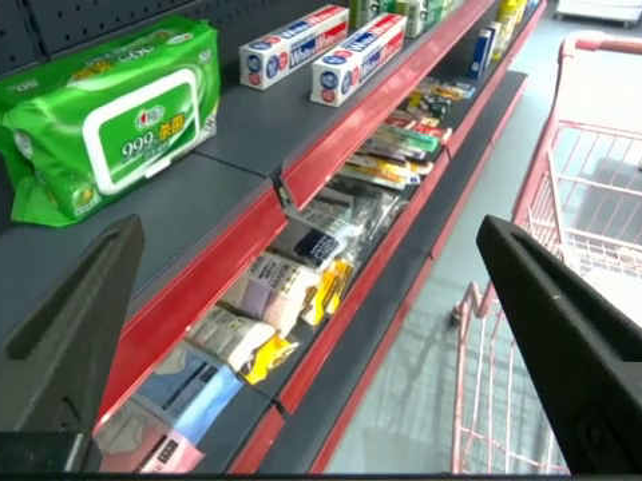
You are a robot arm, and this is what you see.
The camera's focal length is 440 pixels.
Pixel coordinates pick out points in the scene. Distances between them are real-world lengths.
[request] Find the distance between the spot at pixel (x=467, y=337) and the spot at pixel (x=416, y=51). Tell me briefly.
[reply] approx 0.980 m
[request] Is it the spot at pixel (x=416, y=51) or the spot at pixel (x=467, y=337) that's farther from the camera? Answer in a sentence.
[reply] It would be the spot at pixel (x=467, y=337).
[request] How far from the camera would you say the spot at pixel (x=119, y=112) is? Answer in a sentence.
[reply] The camera is 0.311 m from the spot at pixel (x=119, y=112).
[request] What's the range from the camera to the spot at pixel (x=62, y=258)? Tell me briefly.
[reply] Somewhere near 0.305 m.
[request] How far does the camera sit from the spot at pixel (x=385, y=231)? Tell me briefly.
[reply] Close to 0.960 m.
[request] Are the camera and the spot at pixel (x=150, y=138) more than 0.2 m apart?
[reply] yes
